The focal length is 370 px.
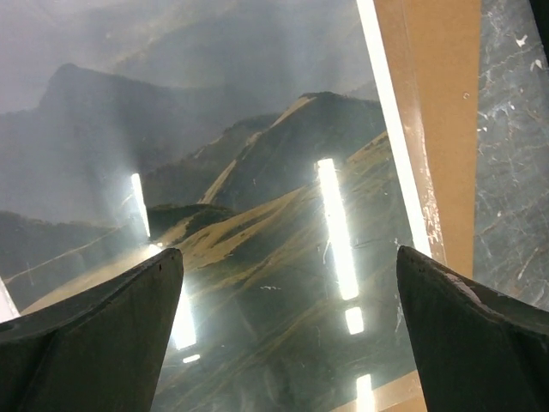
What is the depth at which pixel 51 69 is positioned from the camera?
0.22 metres

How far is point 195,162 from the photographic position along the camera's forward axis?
24.8 centimetres

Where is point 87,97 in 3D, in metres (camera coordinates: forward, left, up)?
(0.229, 0.113, 0.066)

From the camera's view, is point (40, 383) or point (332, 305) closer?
point (40, 383)

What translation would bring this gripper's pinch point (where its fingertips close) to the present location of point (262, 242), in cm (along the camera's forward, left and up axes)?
(11.7, 1.3, -0.7)

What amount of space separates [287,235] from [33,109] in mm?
177

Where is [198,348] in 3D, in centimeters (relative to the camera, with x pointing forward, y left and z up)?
(26.7, 5.4, -10.2)

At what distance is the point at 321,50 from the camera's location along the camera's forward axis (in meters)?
0.25

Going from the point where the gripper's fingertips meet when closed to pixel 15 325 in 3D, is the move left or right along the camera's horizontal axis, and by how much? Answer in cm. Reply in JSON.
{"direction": "left", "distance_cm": 5.9}

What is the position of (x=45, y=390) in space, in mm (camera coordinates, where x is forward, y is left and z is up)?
(67, 41, -33)

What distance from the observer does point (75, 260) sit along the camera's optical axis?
0.24 m

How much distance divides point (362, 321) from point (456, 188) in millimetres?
131

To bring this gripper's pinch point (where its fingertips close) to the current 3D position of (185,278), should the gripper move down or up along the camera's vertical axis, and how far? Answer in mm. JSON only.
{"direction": "down", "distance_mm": 31}

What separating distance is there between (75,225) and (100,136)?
0.06 metres

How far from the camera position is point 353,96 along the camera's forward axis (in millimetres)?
264

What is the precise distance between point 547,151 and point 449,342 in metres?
0.30

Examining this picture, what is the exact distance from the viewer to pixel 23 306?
24.0 centimetres

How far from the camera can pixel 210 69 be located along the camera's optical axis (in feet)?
0.79

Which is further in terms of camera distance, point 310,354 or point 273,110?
point 310,354

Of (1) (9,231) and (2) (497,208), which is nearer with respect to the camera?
(1) (9,231)

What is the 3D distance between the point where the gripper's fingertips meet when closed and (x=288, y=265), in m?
0.13

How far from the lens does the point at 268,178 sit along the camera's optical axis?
0.854 feet

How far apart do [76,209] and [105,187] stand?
0.87 inches

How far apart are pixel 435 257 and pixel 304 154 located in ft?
0.46

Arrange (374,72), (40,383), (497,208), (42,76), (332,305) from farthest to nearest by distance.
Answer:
(497,208) > (332,305) > (374,72) > (42,76) > (40,383)

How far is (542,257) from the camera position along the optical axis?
32.5cm

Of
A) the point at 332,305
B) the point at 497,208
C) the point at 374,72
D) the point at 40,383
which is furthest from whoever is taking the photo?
the point at 497,208
